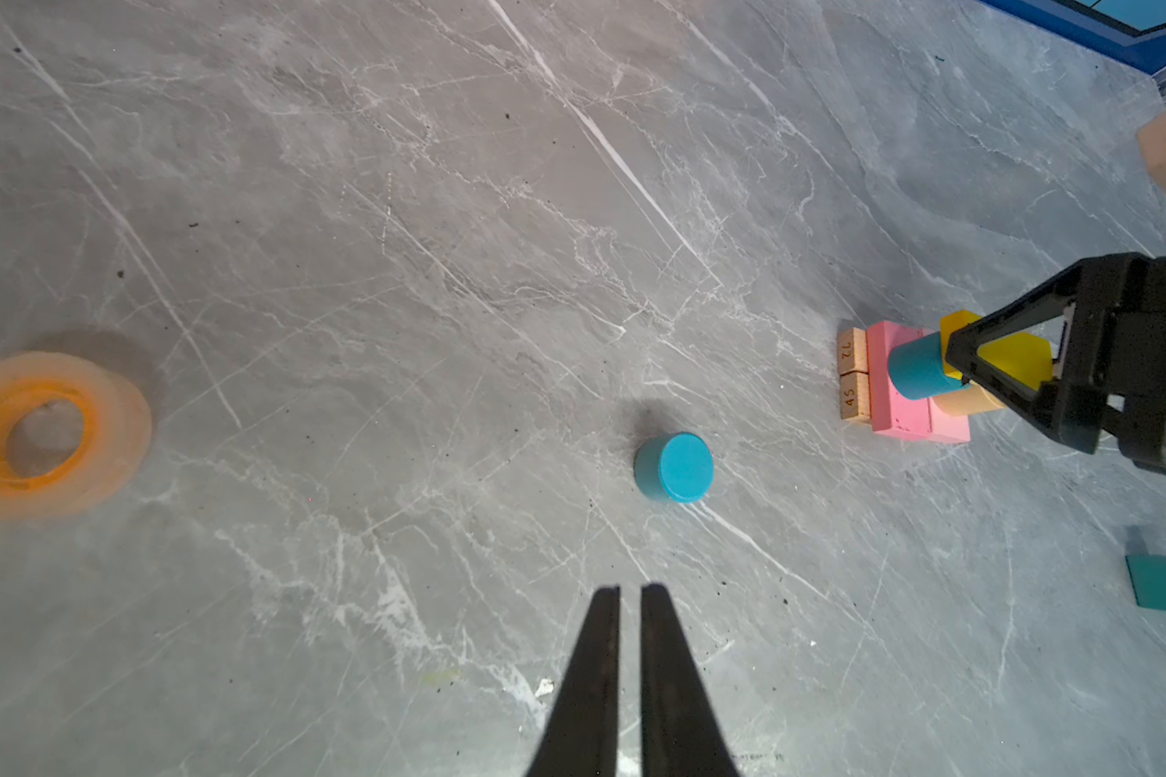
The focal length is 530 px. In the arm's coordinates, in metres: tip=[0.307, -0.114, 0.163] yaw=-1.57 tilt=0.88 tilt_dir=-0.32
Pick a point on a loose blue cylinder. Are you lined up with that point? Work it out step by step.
Loose blue cylinder: pixel (673, 467)
Where the gripper would land if it went straight down: (499, 567)
Error right in the picture ≈ 0.068 m
Error up in the picture ≈ 0.037 m
Picture right, in the arm's axes = (cos(yaw), sin(yaw)) = (cos(-1.57), sin(-1.57)) = (0.001, -1.000)
Picture up, in the arm's axes = (-sin(yaw), cos(yaw)) = (1.000, 0.001)
Move = error right × picture right + error up × picture up = 0.068 × (0.001, -1.000) + 0.037 × (1.000, 0.001) = (0.037, -0.068) m
New position = tip + move = (0.307, -0.114) + (0.037, -0.068) = (0.344, -0.182) m
Distance to move = √(0.037² + (-0.068)²) = 0.077 m
Lined up (within 0.02 m)? 0.077 ≥ 0.02, so no
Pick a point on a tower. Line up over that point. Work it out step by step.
Tower: pixel (911, 404)
Where the gripper would land if it went straight down: (499, 567)
Error right in the picture ≈ 0.215 m
Error up in the picture ≈ 0.073 m
Picture right, in the arm's axes = (cos(yaw), sin(yaw)) = (cos(-1.57), sin(-1.57)) = (0.001, -1.000)
Picture up, in the arm's axes = (-sin(yaw), cos(yaw)) = (1.000, 0.001)
Move = error right × picture right + error up × picture up = 0.215 × (0.001, -1.000) + 0.073 × (1.000, 0.001) = (0.073, -0.215) m
New position = tip + move = (0.307, -0.114) + (0.073, -0.215) = (0.380, -0.329) m
Distance to move = √(0.073² + (-0.215)²) = 0.227 m
Lined up to begin with (within 0.02 m)? 0.227 ≥ 0.02, so no
